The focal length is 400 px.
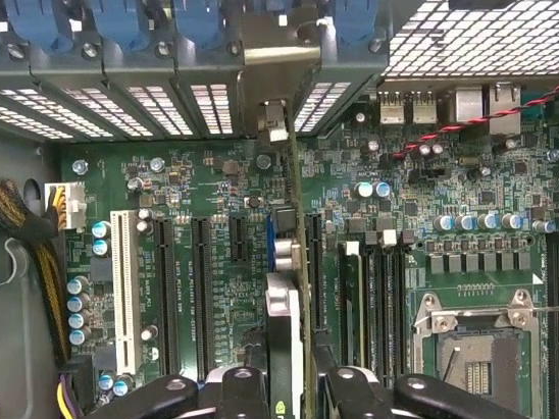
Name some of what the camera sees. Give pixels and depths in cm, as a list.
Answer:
- gpu [286,376]: 13.2 cm

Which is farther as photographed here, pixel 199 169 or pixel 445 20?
pixel 199 169

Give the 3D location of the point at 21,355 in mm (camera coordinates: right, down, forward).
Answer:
(-121, 68, 182)

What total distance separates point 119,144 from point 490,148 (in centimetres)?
21.0

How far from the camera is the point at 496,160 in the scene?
0.23 m

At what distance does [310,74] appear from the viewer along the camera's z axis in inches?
4.91

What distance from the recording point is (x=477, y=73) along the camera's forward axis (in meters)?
0.19

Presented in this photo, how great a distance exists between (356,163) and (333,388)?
0.492 ft

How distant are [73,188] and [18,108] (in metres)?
0.06

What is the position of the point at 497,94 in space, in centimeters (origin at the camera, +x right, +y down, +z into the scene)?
(11.0, -5.8, 20.4)

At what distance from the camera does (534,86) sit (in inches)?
8.24

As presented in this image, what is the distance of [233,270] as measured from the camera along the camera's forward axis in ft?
0.73

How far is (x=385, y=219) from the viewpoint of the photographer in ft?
0.74

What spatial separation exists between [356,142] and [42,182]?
171 millimetres

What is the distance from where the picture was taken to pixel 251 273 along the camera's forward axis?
222 mm

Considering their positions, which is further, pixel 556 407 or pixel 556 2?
pixel 556 407

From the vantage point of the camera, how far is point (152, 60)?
0.11 metres
